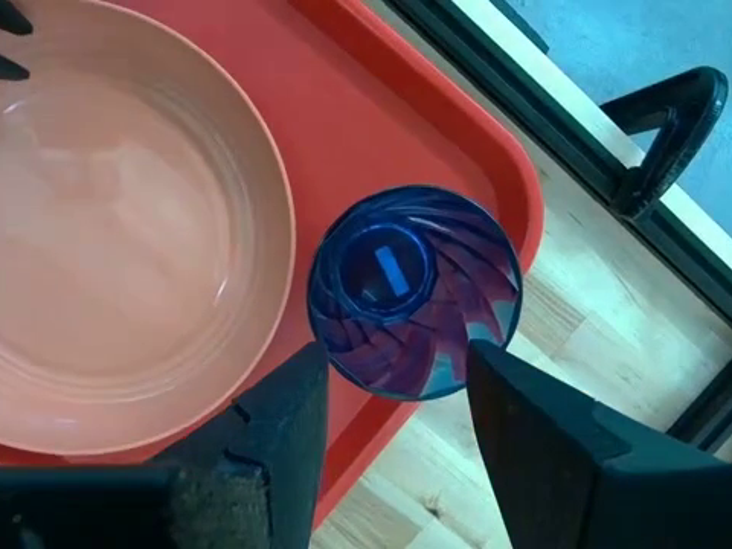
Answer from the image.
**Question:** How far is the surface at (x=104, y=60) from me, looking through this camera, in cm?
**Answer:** It's about 28.3 cm away.

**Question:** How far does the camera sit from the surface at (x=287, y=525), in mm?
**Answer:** The surface at (x=287, y=525) sits about 67 mm away.

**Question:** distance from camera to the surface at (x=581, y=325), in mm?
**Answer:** The surface at (x=581, y=325) sits about 334 mm away.

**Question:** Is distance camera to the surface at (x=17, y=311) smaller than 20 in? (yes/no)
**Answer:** yes

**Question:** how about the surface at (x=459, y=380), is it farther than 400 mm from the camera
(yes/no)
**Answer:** no

